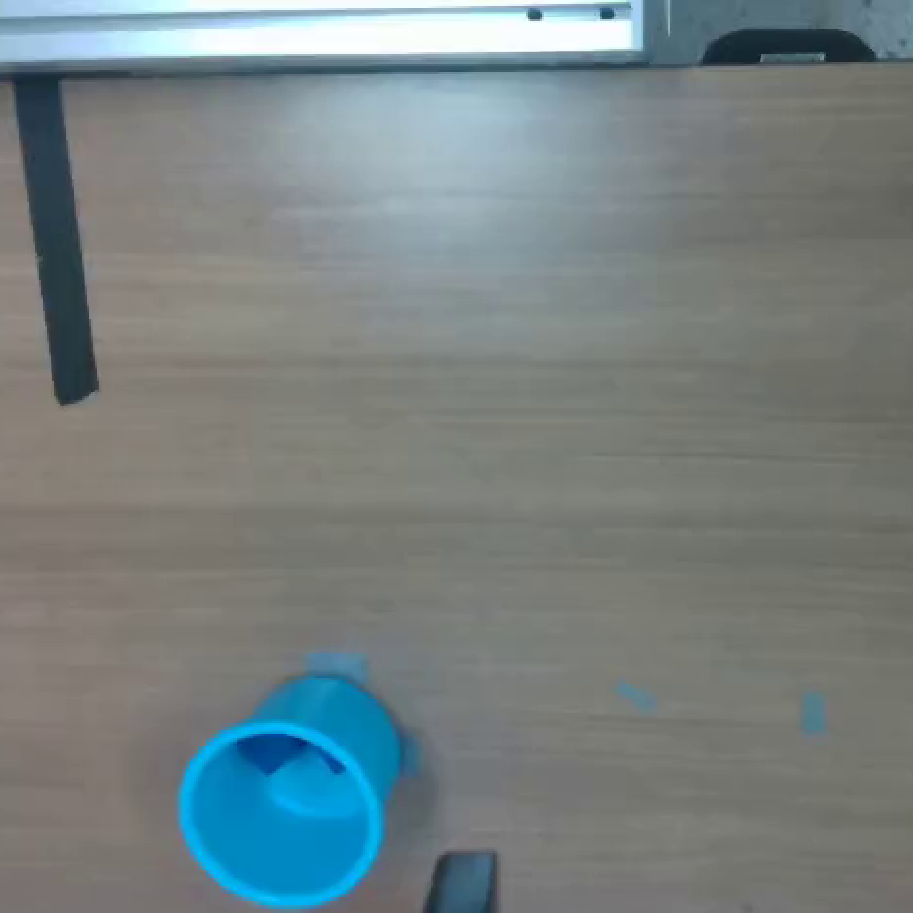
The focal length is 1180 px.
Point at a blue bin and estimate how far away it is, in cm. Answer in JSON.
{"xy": [284, 809], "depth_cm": 64.6}
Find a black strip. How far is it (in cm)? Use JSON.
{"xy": [57, 243], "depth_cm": 58.7}
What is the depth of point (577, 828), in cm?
64.6
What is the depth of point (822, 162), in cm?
54.7
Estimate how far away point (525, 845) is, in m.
0.652
